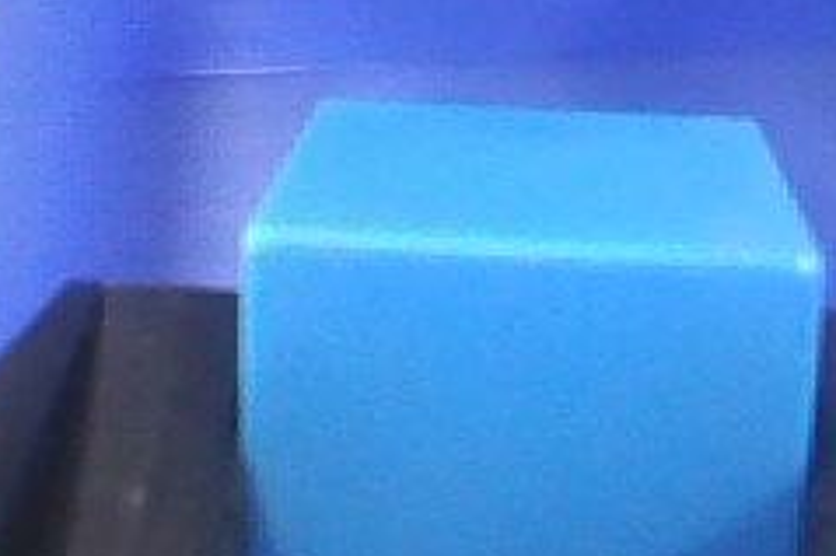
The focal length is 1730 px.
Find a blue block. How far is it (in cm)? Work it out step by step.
Location: (533, 323)
Edge pixels: (245, 425), (805, 449)
Size in the image = √((805 − 245)² + (449 − 425)²) = 561 px
True size ≈ 3.4 cm
Depth = focal length × true size / size in the image = 1730 × 3.4 / 561 = 10.5 cm
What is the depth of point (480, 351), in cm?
10.6
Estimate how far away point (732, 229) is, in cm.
10.7
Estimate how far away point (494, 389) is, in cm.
10.7
